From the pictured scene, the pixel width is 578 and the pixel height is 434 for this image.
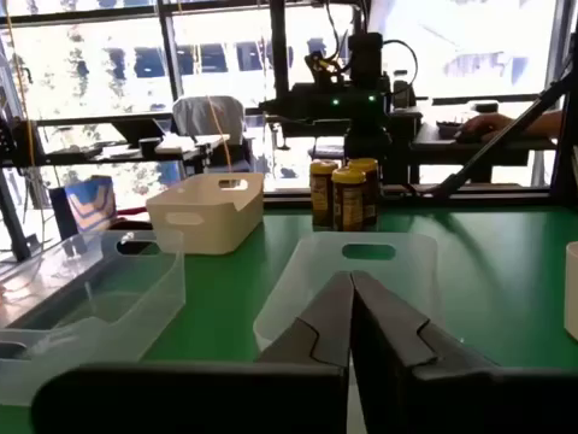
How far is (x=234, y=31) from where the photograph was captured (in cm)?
289.3

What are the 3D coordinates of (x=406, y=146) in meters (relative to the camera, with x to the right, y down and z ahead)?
(0.325, -0.194, 1.057)

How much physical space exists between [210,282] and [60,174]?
297.6 cm

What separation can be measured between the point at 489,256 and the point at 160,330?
1.406ft

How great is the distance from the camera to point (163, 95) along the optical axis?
3.035 m

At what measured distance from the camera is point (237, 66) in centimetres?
297.6

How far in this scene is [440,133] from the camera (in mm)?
1131

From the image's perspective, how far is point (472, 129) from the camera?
102.4 centimetres

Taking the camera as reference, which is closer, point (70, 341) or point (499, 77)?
point (70, 341)

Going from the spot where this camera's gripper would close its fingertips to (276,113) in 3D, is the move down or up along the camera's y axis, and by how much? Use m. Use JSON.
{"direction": "up", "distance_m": 0.192}

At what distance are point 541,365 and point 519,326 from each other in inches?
2.05

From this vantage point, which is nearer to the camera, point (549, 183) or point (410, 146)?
point (549, 183)

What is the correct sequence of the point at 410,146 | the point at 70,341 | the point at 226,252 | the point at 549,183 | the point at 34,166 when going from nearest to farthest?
the point at 70,341 < the point at 226,252 < the point at 549,183 < the point at 410,146 < the point at 34,166

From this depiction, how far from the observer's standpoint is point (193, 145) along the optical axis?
2.157 m

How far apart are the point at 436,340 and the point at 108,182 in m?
3.358

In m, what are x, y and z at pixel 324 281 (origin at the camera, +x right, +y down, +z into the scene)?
(0.039, 0.070, 0.422)

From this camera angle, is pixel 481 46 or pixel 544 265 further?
pixel 481 46

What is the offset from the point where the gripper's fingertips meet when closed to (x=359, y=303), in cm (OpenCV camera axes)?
(-0.2, -0.1, -2.5)

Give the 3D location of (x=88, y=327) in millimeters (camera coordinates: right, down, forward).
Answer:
(-150, 83, 301)

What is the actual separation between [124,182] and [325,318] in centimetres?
330.7

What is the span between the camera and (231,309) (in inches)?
17.25

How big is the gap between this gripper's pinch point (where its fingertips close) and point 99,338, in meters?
0.272

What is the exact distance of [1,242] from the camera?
117.08 inches

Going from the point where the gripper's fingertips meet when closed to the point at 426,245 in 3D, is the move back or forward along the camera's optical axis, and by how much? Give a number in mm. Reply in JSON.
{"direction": "forward", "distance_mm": 274}

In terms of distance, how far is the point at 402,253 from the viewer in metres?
0.399

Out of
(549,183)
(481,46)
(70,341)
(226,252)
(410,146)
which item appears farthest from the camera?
(481,46)

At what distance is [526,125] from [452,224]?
0.247 m
